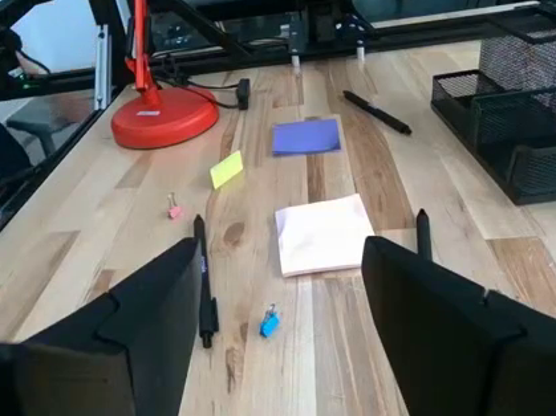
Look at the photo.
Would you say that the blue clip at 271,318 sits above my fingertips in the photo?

no

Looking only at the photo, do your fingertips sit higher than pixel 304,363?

yes

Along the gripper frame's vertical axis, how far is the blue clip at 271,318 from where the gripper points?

down: 136 mm

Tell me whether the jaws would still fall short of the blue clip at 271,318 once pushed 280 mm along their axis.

no

